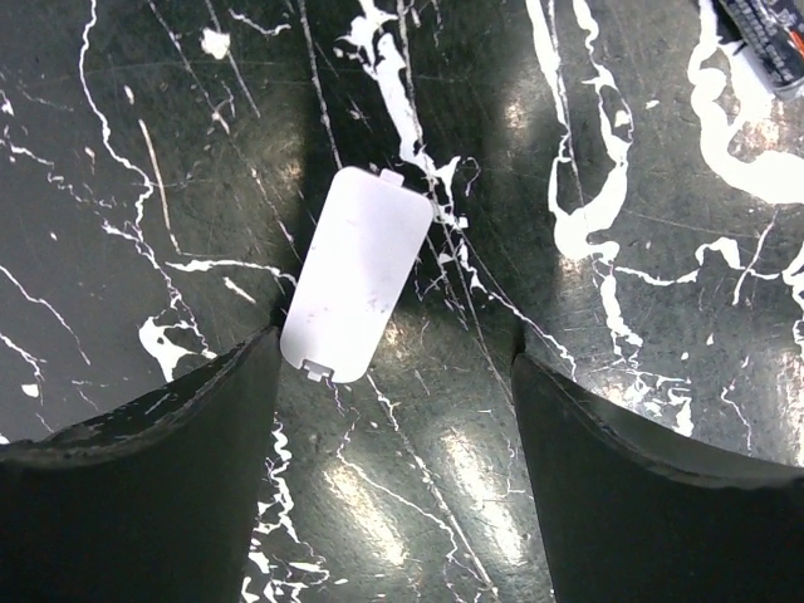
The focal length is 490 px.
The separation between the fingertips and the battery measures 0.12 m.
